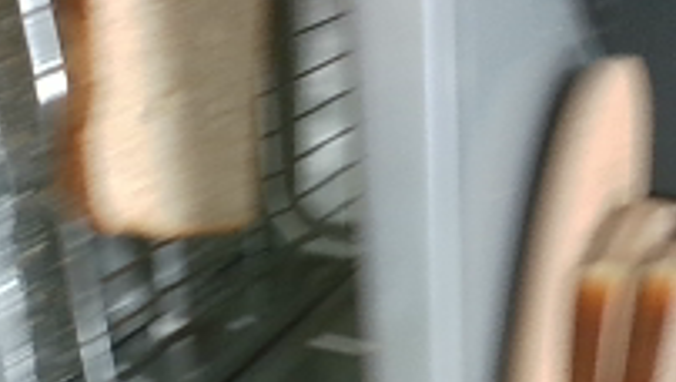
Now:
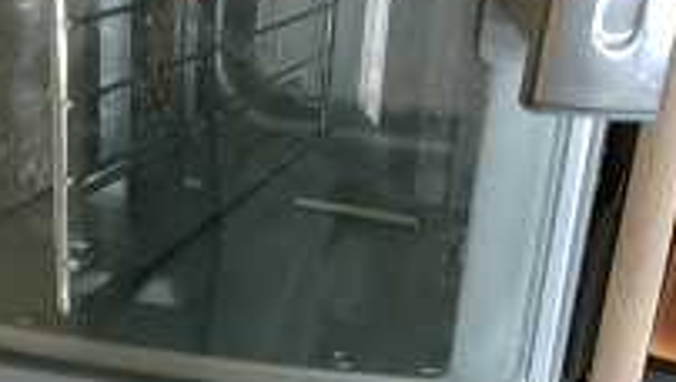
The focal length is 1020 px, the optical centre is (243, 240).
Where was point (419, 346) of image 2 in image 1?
out of view
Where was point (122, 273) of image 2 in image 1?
out of view
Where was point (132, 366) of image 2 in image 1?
out of view
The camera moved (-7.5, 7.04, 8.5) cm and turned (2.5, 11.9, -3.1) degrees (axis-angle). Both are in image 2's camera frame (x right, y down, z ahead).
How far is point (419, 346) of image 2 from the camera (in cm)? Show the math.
Same point in image 1: out of view, so can't triangulate
Depth ≈ 24.4 cm
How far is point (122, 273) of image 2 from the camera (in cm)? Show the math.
Same point in image 1: out of view, so can't triangulate
Depth ≈ 28.2 cm
